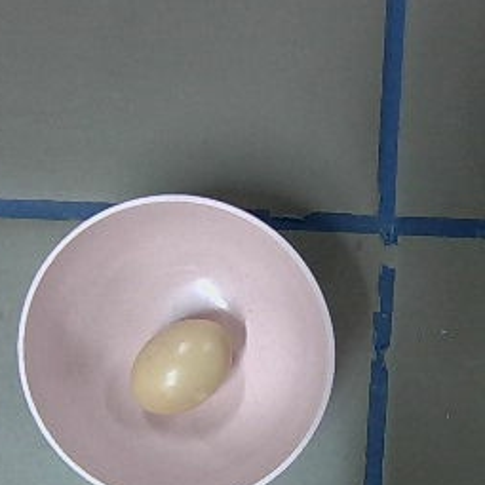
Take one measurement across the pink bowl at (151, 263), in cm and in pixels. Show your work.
True span ≈ 14.8 cm
Edges: (19, 352), (333, 352)
Span in the image = 333 − 19 = 314 px
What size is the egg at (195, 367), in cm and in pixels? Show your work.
True span ≈ 4.9 cm
Edges: (134, 367), (231, 367)
Span in the image = 231 − 134 = 97 px
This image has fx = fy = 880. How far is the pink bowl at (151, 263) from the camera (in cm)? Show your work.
Distance from the camera = focal length × true span ÷ span in the image = 880 × 14.8 ÷ 314 = 41.5 cm
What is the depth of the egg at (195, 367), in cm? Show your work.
Distance from the camera = focal length × true span ÷ span in the image = 880 × 4.9 ÷ 97 = 44.5 cm
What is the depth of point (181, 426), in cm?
47.3
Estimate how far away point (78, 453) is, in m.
0.43
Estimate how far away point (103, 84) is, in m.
0.46
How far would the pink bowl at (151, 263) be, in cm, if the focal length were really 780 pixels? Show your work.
Distance from the camera = focal length × true span ÷ span in the image = 780 × 14.8 ÷ 314 = 36.8 cm
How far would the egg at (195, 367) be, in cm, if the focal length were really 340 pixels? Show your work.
Distance from the camera = focal length × true span ÷ span in the image = 340 × 4.9 ÷ 97 = 17.2 cm
